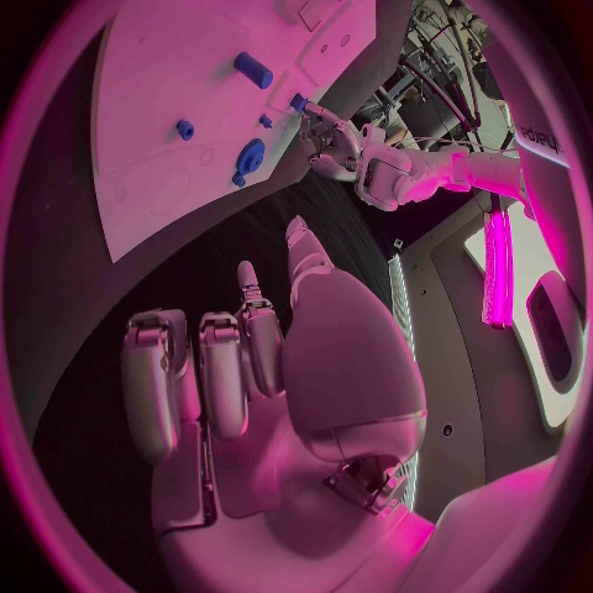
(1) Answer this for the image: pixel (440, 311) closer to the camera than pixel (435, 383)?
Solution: no
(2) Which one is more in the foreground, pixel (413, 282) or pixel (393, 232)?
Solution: pixel (413, 282)
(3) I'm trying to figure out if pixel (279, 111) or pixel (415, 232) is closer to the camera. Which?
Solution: pixel (279, 111)
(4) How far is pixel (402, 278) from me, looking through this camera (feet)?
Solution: 6.6
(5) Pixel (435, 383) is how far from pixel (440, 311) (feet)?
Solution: 2.0
